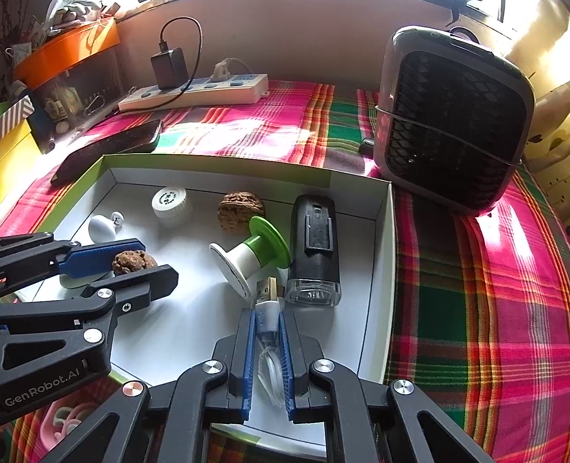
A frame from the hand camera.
What's the range from the camera to the point at x=337, y=74? Answer in inches. Roughly is fine.
Answer:
Approx. 16 in.
which of the point at x=337, y=387 and the point at x=461, y=288 does the camera see from farther away
Answer:
The point at x=461, y=288.
Give me the depth of the point at x=463, y=374. Answer in inches. Roughly is fine.
Answer:
Approx. 4 in.
What's the spatial distance between the point at x=337, y=74 and the point at x=199, y=382? Answer in inches. Roughly is fine.
Answer:
Approx. 19 in.
how far away is the point at x=291, y=336 from the camera in this shot
Answer in inches. Roughly is fine.
Answer:
Approx. 4 in.
